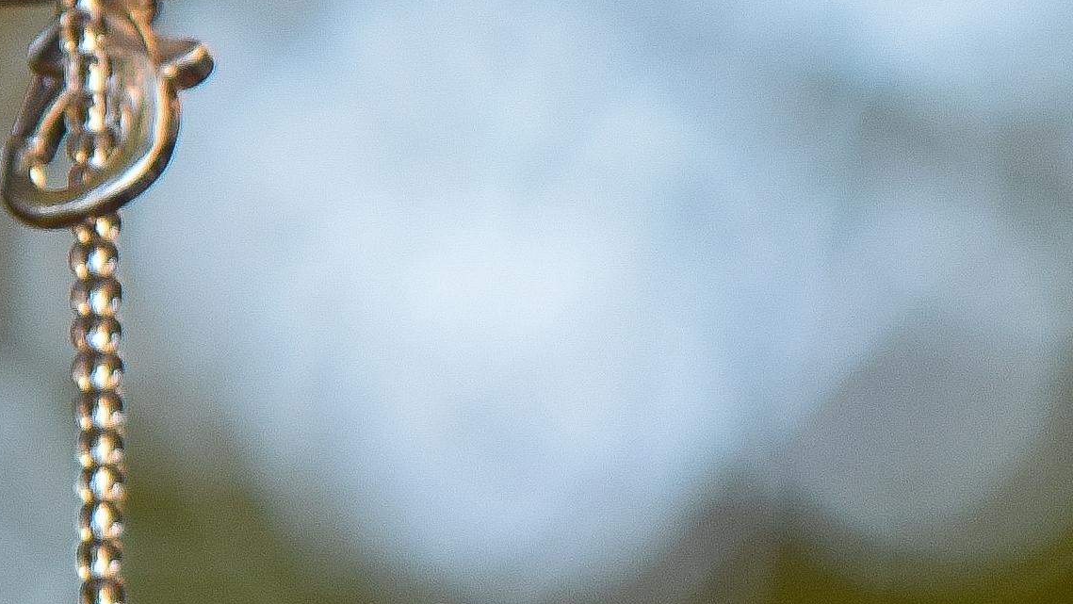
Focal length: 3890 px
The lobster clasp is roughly 0.7 cm across.
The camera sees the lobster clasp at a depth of 16.5 cm.
